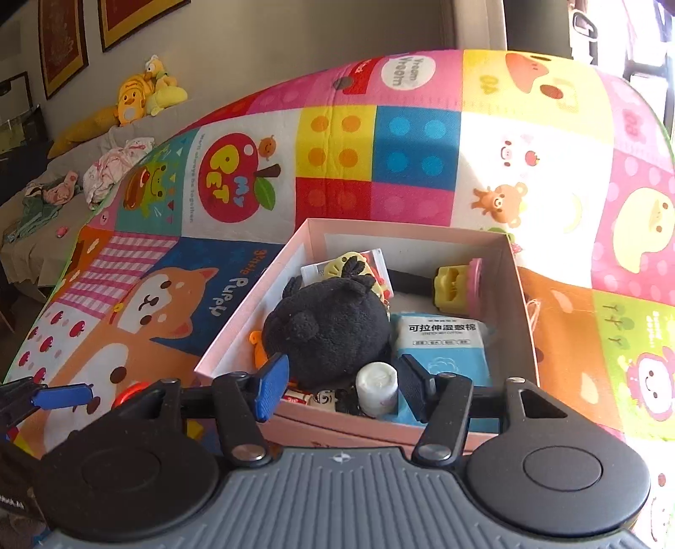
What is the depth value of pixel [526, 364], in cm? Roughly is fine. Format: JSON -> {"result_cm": 16}
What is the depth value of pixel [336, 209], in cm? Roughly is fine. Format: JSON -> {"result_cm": 39}
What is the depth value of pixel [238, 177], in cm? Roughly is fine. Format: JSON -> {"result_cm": 41}
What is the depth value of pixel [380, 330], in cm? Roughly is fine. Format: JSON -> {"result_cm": 20}
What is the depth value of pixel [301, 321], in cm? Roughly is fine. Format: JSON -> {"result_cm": 19}
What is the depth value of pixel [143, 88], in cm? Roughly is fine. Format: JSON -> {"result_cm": 106}
